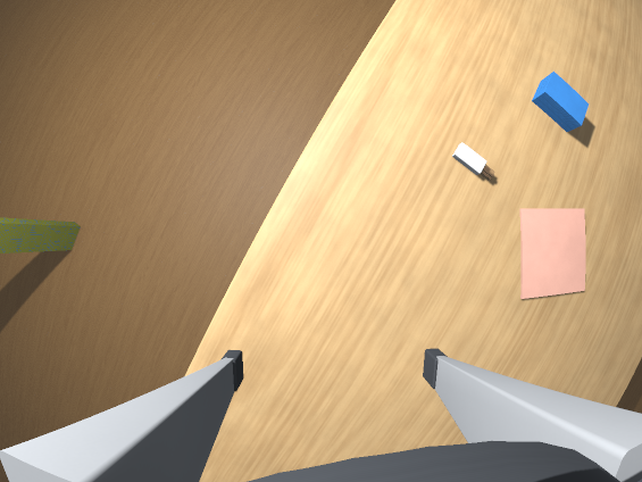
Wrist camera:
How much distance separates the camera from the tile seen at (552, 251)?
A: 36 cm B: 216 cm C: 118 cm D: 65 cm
A
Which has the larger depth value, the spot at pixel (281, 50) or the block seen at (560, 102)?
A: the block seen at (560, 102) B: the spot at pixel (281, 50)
B
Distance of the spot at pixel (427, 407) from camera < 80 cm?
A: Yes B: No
A
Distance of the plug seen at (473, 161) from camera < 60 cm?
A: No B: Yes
B
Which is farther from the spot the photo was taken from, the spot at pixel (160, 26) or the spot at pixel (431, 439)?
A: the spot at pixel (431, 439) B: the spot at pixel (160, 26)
B
